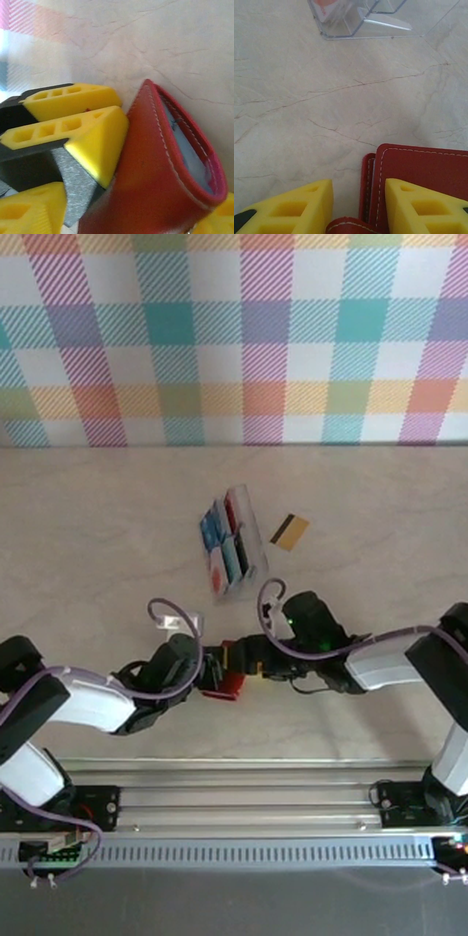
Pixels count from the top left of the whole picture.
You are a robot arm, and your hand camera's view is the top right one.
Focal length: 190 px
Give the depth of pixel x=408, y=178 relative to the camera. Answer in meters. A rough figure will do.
0.10 m or so.
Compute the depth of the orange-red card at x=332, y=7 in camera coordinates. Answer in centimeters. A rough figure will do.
12 cm, roughly.
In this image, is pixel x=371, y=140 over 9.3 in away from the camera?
No
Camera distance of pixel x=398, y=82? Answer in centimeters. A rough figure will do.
Roughly 14 cm.
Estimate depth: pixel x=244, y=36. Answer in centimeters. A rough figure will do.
I'd estimate 11 cm.
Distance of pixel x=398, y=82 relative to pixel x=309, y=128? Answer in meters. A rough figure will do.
~0.08 m
